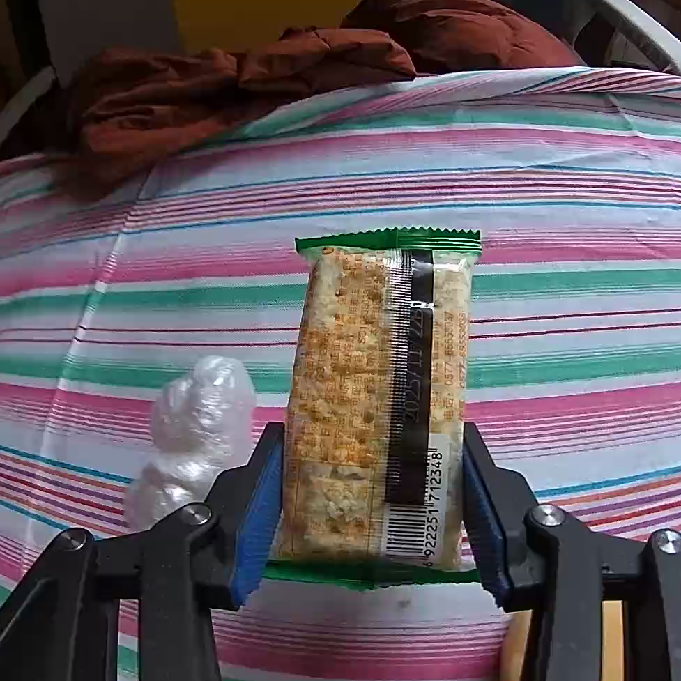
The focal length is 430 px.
Please check if the brittle cracker pack seen at (383, 389)'s width goes beyond 98 mm.

No

The brittle cracker pack seen at (383, 389) is how far from the camera? Answer in millimetres. No need to be exact.

The camera sees the brittle cracker pack seen at (383, 389) at a depth of 110 mm.

